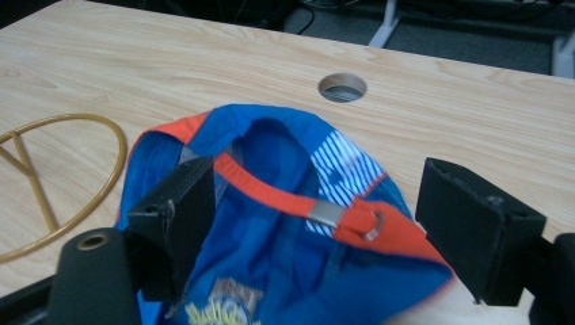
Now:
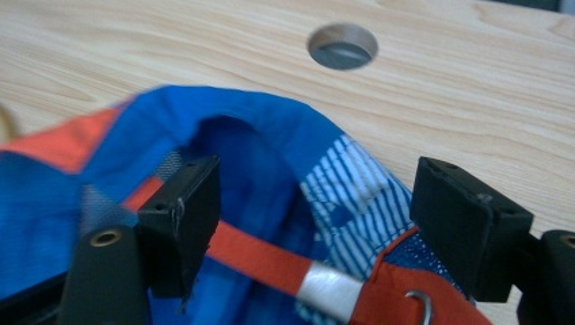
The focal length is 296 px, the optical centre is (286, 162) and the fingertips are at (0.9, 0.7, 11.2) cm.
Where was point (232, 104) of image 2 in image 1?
[271, 113]
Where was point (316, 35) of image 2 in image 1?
[325, 81]
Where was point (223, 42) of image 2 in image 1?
[260, 85]
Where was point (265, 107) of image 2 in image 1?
[290, 115]
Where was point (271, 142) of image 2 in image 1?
[293, 134]
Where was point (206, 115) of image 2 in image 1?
[257, 117]
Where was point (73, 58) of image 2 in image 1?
[159, 95]
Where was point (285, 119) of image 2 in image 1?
[302, 122]
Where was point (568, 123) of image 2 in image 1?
[495, 135]
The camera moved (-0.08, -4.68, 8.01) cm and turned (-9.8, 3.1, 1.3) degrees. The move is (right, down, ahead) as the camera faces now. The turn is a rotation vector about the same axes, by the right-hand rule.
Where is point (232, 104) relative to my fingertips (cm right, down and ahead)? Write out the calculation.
In image 1: (271, 113)
Lens distortion: small
Without the rotation = (271, 113) rotated by (9.8, -3.1, -1.3) degrees = (252, 59)
Disparity in y = 59 - 104 = -45 px
Pixels from centre = 59 - 162 = -103 px
Depth = (focal length * move down - pixels from centre * move ahead) / disparity = (296 * (-4.68) - (-103) * 8.01) / (-45) = (-1385.28 - (-825.03)) / (-45) = -560.25 / (-45) = 12.4 cm
Right of the camera = (x - centre x) * depth / focal length = (232 - 286) * 12.4 / 296 = -2.3 cm
Down from the camera = (y - centre y) * depth / focal length = (104 - 162) * 12.4 / 296 = -2.4 cm
From the fingertips = (right, down, depth) - fingertips = (-2.3, -2.4, 12.4) - (0.9, 0.7, 11.2) = (-3.2, -3.1, 1.2) cm
Would closing now pinch that exact spot? no
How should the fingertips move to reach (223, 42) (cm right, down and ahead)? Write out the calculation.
In image 1: (260, 85)
Lens distortion: small, but the shift is too small to rely on once the turn is undone
Depth by eye ≈ 21.9 cm
Right of the camera = (x - centre x) * depth / focal length = (223 - 286) * 21.9 / 296 = -4.7 cm
Down from the camera = (y - centre y) * depth / focal length = (42 - 162) * 21.9 / 296 = -8.9 cm
From the fingertips = (right, down, depth) - fingertips = (-4.7, -8.9, 21.9) - (0.9, 0.7, 11.2) = (-5.6, -9.6, 10.7) cm
Would closing now pinch that exact spot? no
